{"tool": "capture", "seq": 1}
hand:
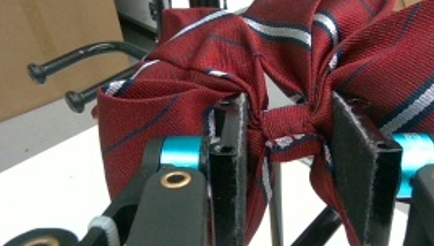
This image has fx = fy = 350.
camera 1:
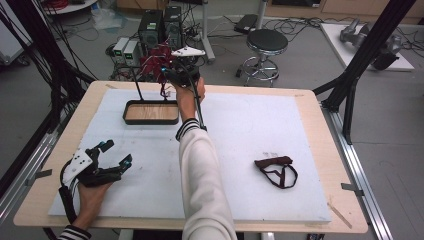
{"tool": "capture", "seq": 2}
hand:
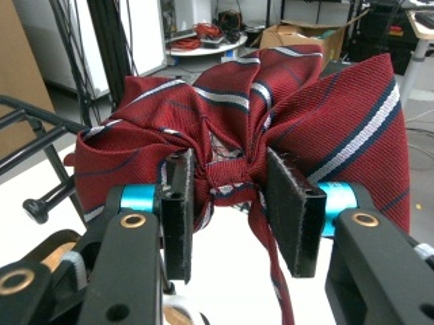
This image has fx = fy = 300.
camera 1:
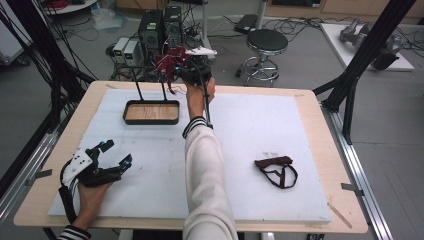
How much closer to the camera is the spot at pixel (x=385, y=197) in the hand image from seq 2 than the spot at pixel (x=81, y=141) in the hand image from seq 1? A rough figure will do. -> 0.39 meters.
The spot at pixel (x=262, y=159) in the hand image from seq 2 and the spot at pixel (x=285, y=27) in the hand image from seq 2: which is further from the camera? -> The spot at pixel (x=285, y=27) in the hand image from seq 2.
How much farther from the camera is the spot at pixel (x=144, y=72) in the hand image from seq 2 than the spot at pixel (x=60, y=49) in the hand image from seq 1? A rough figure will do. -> 0.59 meters.
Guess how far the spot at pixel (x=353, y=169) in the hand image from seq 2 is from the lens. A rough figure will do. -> Approx. 0.09 meters.
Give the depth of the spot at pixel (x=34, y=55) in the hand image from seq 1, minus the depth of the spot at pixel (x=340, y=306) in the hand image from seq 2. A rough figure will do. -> 1.58 meters.
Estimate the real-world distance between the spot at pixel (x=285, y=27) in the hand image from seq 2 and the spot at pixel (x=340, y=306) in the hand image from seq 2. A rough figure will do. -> Approx. 2.70 meters.
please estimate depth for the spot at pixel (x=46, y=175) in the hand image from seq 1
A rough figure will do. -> Approx. 0.43 meters.
